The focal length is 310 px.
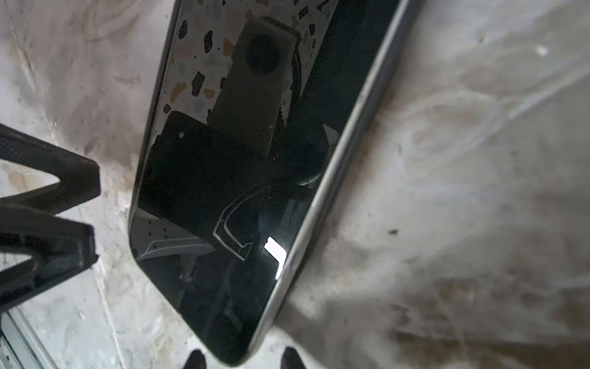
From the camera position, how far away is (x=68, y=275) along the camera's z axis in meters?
0.087

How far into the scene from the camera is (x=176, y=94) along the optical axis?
4.19 inches

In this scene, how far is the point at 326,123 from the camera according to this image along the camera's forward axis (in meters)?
0.085

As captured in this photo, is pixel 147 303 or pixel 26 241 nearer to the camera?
pixel 26 241

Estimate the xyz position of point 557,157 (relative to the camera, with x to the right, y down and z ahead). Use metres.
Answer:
(0.054, -0.005, 0.076)

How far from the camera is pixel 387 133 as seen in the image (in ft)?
0.293

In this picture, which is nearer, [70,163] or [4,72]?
[70,163]

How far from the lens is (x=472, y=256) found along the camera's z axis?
8.5cm

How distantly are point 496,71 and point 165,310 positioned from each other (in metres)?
0.143

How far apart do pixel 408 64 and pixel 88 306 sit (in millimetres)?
196

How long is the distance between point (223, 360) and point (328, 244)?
0.163ft

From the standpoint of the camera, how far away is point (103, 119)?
0.141 m

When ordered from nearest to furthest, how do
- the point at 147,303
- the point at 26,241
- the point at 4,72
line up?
1. the point at 26,241
2. the point at 147,303
3. the point at 4,72

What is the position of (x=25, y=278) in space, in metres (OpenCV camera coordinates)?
(-0.079, 0.026, 0.080)

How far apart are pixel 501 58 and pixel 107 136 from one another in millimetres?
150

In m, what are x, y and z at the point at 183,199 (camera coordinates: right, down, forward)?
(-0.040, 0.005, 0.108)

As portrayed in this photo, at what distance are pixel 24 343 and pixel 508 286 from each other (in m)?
0.313

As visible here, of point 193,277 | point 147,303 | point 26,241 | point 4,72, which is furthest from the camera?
point 4,72

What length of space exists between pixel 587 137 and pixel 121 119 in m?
0.153

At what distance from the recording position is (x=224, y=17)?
0.097 meters

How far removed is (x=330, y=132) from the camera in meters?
0.084

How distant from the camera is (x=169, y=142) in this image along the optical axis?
0.359 ft

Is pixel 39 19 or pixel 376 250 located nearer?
pixel 376 250
